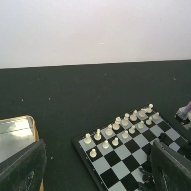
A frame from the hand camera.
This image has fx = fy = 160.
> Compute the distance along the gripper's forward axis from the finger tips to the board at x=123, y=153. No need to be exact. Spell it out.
Two hundred twelve millimetres
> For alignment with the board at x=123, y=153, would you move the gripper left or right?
Right
